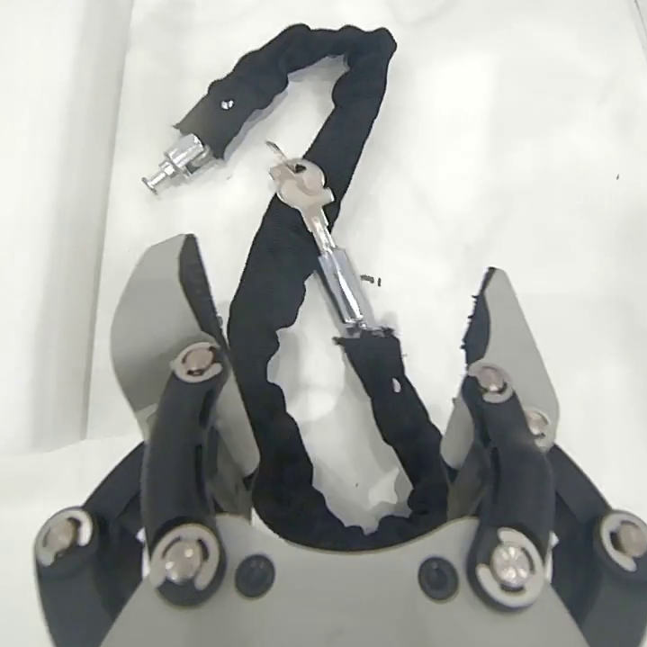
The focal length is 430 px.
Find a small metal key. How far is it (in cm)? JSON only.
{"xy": [300, 182], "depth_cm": 21.0}
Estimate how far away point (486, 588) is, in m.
0.054
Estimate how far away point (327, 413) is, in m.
0.208
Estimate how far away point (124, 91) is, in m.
0.231
